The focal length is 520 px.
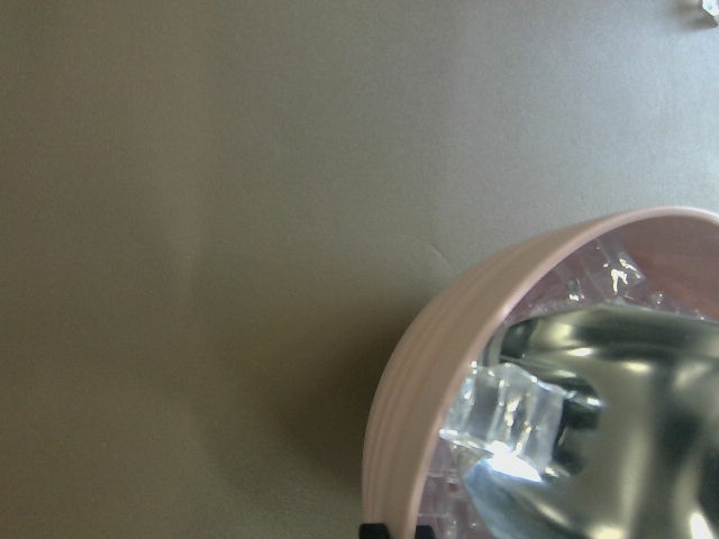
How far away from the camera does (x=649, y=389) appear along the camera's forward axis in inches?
8.19

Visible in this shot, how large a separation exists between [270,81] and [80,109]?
0.069m

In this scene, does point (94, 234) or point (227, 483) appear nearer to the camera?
point (94, 234)

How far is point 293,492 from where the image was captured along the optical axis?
0.226 meters

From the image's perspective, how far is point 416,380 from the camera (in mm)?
152

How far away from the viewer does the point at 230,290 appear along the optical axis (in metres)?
0.206

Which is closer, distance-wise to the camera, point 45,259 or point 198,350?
point 45,259

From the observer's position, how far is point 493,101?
25.7 centimetres

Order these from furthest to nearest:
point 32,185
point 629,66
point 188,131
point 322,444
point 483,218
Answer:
point 629,66, point 483,218, point 322,444, point 188,131, point 32,185

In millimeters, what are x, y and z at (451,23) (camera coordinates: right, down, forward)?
(42, -116, 242)

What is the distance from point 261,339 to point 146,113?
9.5 centimetres

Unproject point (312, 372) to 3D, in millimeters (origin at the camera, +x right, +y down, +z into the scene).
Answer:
(-20, 43, 226)

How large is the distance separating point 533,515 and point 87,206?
198 millimetres

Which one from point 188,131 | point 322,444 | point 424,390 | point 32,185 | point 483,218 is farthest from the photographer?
point 483,218

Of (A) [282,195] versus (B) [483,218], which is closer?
(A) [282,195]

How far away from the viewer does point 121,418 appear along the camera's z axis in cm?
19.1

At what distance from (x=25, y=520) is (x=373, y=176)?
18.4 cm

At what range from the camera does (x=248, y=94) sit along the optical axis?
20.2 centimetres

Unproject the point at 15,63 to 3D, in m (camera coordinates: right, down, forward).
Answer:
(-0.111, -0.067, 0.167)

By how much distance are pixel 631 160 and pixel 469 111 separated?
0.124m

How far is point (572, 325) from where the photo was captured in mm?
200

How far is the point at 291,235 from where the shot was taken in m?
0.215

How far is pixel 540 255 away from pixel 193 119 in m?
0.132
